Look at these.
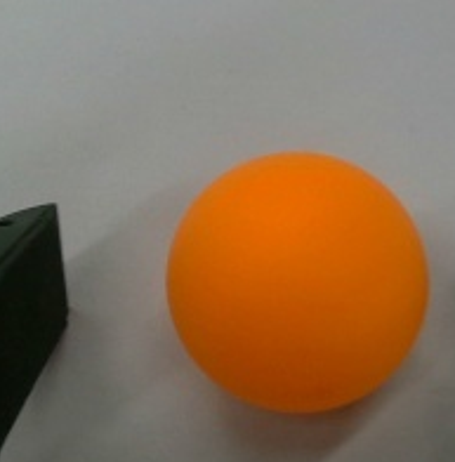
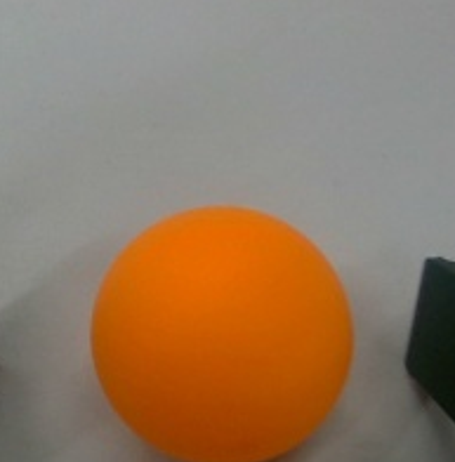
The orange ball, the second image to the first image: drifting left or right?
Right.

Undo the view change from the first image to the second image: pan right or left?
Left.

